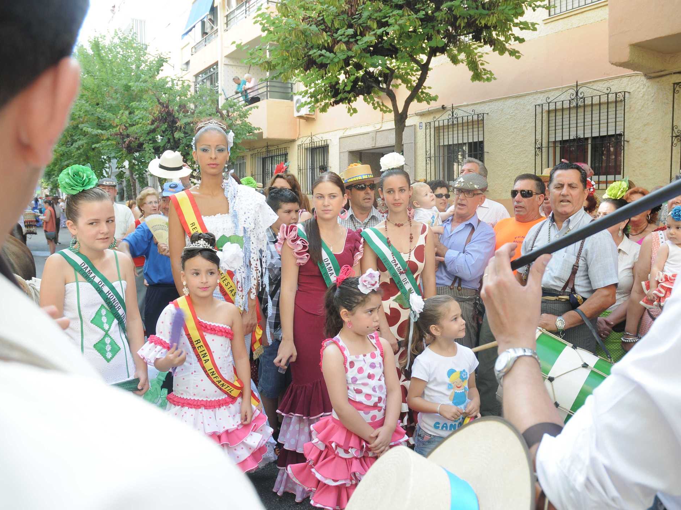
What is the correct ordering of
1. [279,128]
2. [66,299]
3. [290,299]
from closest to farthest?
[66,299]
[290,299]
[279,128]

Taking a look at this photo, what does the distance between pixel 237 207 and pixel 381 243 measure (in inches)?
43.5

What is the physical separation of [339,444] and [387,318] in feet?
3.73

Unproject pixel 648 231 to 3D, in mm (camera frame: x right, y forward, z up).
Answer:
(2964, 5495, 226)

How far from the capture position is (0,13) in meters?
0.51

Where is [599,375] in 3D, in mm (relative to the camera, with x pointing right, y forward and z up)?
(1347, 2977, -630)

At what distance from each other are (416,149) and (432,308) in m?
10.3

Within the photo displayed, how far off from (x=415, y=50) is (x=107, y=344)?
26.1 feet

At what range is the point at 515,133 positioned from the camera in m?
11.4

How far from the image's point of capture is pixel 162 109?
12.5 meters

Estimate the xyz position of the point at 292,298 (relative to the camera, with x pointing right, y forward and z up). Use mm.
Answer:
(-341, 4095, -306)

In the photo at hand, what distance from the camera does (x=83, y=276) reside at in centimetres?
351

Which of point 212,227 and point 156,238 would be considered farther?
point 156,238

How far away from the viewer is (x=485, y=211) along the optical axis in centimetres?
646

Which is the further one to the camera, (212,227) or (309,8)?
(309,8)

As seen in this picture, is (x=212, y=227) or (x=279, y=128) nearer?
(x=212, y=227)

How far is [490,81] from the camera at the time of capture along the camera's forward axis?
37.2 feet

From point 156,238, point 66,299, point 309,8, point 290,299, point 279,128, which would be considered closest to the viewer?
point 66,299

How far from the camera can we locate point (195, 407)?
357 centimetres

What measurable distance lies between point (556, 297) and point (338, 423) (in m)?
1.80

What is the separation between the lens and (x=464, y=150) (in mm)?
12697

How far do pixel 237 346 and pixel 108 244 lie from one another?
1.04 metres

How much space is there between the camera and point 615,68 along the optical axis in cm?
965
